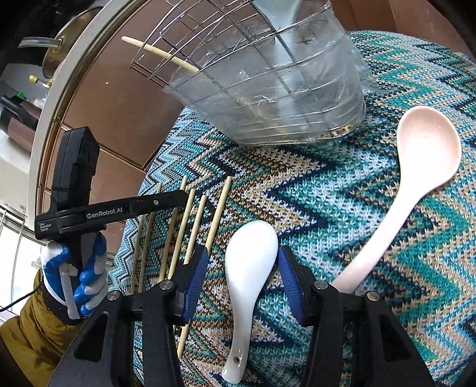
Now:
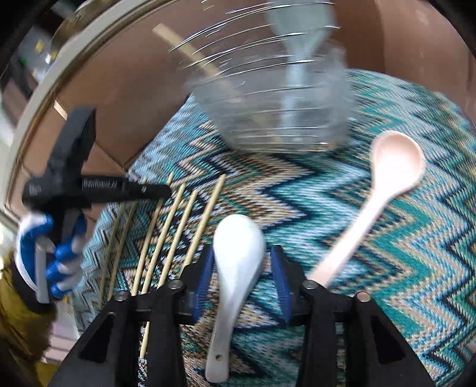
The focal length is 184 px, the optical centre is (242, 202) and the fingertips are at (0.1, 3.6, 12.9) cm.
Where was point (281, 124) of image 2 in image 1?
[282, 112]
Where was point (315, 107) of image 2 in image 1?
[317, 86]
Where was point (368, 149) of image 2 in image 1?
[393, 129]
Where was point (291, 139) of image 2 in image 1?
[296, 129]
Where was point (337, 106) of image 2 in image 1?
[346, 79]
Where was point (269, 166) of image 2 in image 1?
[276, 161]
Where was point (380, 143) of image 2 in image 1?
[405, 121]
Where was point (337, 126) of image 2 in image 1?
[350, 105]
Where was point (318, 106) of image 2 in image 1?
[321, 84]
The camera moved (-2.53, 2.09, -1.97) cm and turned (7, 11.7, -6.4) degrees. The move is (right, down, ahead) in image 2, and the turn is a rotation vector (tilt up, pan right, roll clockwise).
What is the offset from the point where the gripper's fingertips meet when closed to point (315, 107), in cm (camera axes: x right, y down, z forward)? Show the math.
Same point in image 1: (317, 86)
Lens distortion: significant, but it mostly cancels in the depth
Corrected for the turn = (317, 86) rotated by (-7, -11.7, 6.4) degrees = (283, 127)
Shift in x = 283 - 315 = -32 px
Pixels from centre = 283 - 242 = 41 px
Depth = (focal length · move right - pixels from centre · move ahead) / shift = (184 · (-2.53) - 41 · (-1.97)) / (-32) = (-465.52 - (-80.77)) / (-32) = -384.75 / (-32) = 12.0 cm
Right of the camera ≈ 5.6 cm
Down from the camera ≈ -7.4 cm
From the fingertips = (right, down, depth) - fingertips = (5.6, -7.4, 12.0) - (0.1, 3.6, 12.9) = (5.5, -11.0, -0.9) cm
Would closing now pinch that exact spot? no
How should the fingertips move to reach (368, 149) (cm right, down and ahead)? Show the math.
Same point in image 1: (393, 129)
Lens distortion: too large to triangulate
Depth ≈ 13.8 cm
Right of the camera ≈ 11.9 cm
Down from the camera ≈ -5.0 cm
From the fingertips = (right, down, depth) - fingertips = (11.9, -5.0, 13.8) - (0.1, 3.6, 12.9) = (11.8, -8.6, 0.9) cm
Would closing now pinch that exact spot? no
